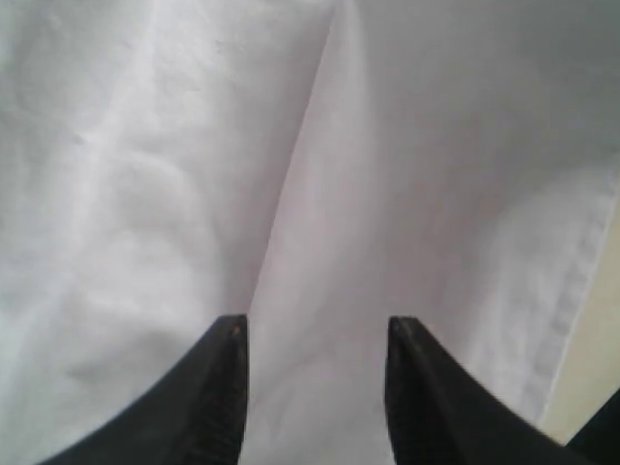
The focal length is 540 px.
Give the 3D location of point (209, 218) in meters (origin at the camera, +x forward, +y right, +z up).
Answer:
(0.206, -0.038, 0.005)

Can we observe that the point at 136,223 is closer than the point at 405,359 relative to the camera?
No

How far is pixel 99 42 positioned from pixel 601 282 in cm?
22.7

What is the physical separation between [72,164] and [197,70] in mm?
56

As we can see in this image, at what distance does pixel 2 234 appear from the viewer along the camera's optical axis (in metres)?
0.195

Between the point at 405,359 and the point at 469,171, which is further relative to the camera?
the point at 469,171

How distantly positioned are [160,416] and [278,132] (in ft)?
0.468

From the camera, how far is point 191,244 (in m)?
0.207

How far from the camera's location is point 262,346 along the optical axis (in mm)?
220

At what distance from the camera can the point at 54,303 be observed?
0.659ft

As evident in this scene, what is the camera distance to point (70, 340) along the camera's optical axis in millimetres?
204

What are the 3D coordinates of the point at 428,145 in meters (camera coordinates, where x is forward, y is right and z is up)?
(0.219, 0.048, 0.035)

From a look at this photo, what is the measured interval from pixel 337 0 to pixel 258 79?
0.042 meters

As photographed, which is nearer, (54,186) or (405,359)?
(405,359)

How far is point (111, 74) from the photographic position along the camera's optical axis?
0.193 metres

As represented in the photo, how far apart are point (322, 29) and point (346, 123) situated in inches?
1.42

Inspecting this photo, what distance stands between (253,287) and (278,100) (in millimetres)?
73

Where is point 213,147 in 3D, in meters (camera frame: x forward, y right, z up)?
(0.202, -0.036, 0.032)

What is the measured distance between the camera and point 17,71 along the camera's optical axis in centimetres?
18.8

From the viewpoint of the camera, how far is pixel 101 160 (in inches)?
7.75

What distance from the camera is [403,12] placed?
0.207m
